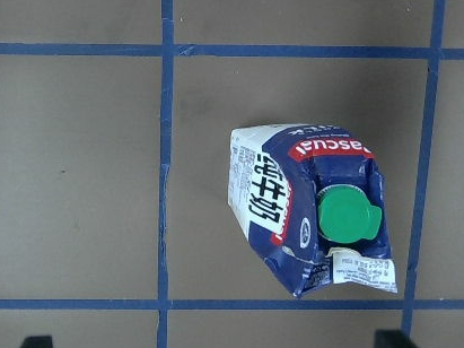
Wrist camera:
| the green cap at (348, 217) width (real) (centimetres) | 3.5 |
